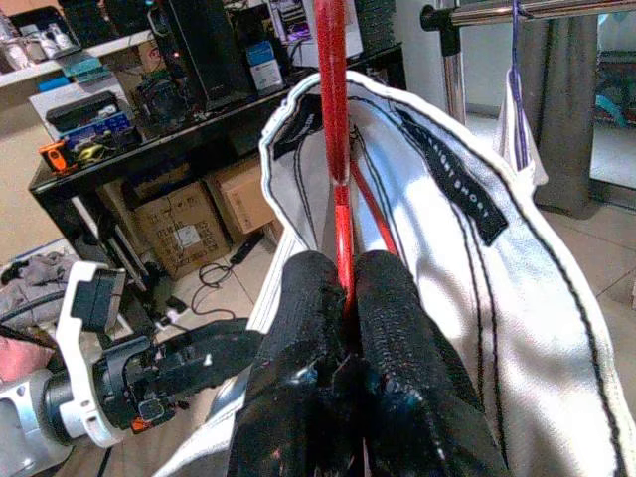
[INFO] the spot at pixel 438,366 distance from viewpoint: 6.1 cm
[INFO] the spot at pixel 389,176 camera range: 13.2 cm
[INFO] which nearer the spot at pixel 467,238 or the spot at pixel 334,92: The spot at pixel 334,92
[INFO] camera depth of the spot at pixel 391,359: 6.2 cm
